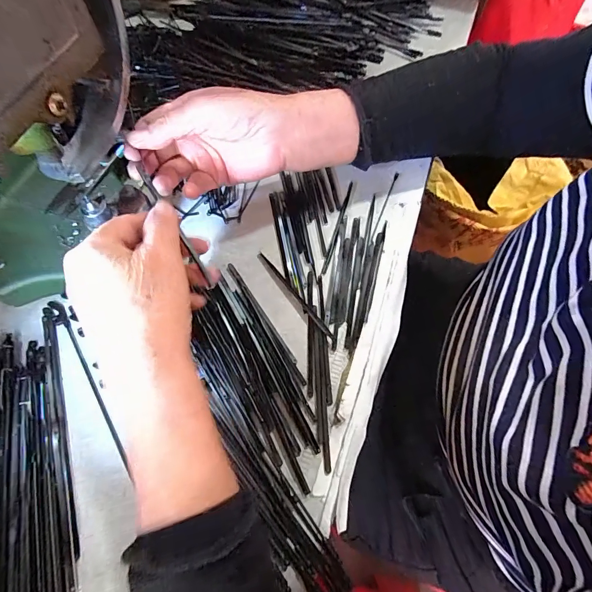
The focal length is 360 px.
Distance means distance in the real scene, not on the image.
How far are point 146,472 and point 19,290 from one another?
0.661 feet

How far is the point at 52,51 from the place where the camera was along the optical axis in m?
0.161

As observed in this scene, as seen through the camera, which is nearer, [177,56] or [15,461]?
[15,461]

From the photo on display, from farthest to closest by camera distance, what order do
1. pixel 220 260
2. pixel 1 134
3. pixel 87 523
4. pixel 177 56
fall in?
pixel 177 56 → pixel 220 260 → pixel 87 523 → pixel 1 134

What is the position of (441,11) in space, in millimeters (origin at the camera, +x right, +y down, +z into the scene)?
(178, -348, 444)

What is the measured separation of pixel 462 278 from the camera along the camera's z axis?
18.49 inches

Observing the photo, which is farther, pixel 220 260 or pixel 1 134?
pixel 220 260

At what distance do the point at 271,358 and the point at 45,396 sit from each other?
160mm

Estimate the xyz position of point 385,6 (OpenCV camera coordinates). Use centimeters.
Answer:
(10.8, -35.1, 44.0)

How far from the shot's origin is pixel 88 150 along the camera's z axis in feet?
0.767

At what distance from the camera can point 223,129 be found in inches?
10.23

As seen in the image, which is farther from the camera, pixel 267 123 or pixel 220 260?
pixel 220 260

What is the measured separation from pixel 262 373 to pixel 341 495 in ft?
0.309

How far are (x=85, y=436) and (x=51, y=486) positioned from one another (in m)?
0.034

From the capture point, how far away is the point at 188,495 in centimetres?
15.5

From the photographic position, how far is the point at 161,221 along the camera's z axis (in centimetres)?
21.9

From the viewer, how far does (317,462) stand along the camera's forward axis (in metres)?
0.239

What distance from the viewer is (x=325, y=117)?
0.915 feet

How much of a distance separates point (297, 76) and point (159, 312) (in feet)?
1.011

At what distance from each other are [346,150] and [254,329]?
0.541 ft

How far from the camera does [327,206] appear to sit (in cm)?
32.6

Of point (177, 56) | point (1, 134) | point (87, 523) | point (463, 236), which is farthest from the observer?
point (463, 236)

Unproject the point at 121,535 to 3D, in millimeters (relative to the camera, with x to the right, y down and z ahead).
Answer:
(-107, 147, 223)
